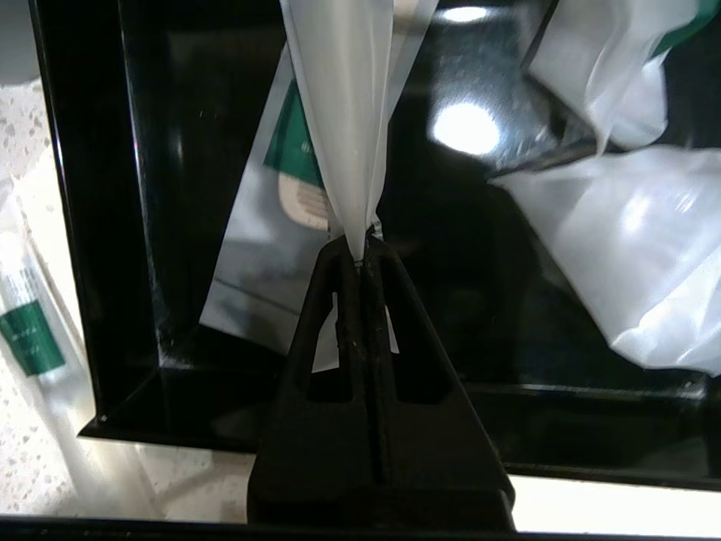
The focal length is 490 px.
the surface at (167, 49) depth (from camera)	15.6 cm
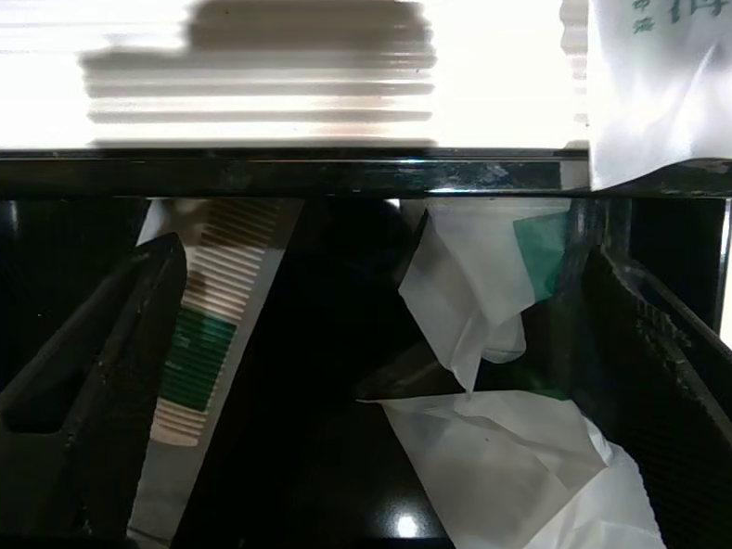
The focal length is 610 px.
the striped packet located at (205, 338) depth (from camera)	16.7 cm
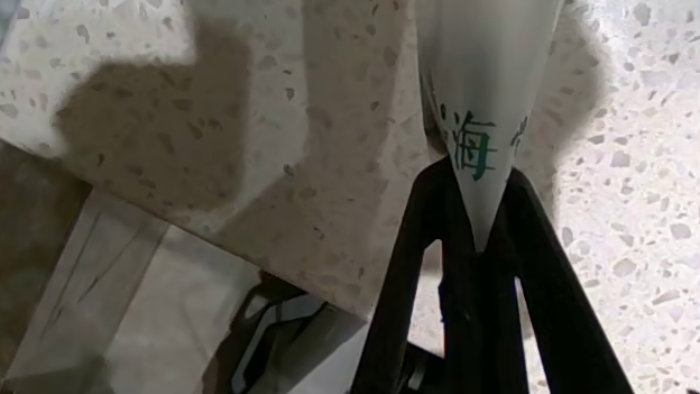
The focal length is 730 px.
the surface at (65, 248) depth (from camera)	50.9 cm
